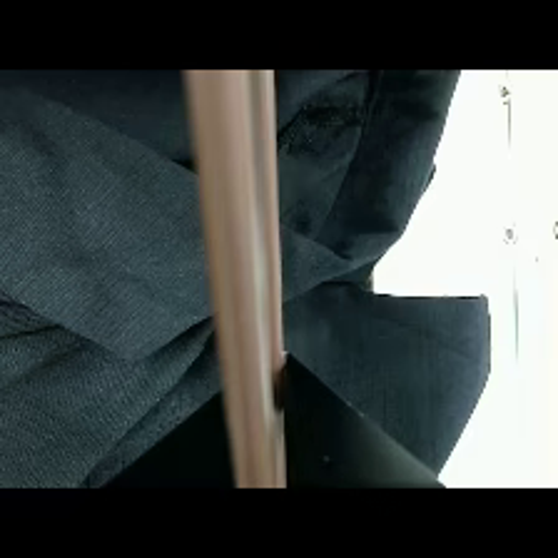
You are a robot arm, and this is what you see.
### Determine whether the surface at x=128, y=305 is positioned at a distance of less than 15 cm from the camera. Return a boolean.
false

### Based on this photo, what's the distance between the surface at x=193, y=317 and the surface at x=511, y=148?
~19.4 cm

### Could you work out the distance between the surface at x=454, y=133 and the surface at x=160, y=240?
~16.7 cm

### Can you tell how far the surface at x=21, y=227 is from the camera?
~17.5 cm

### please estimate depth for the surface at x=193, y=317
~19.7 cm

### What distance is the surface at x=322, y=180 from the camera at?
~24.3 cm

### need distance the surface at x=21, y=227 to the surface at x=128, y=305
~3.9 cm

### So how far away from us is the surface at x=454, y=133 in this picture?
~28.4 cm

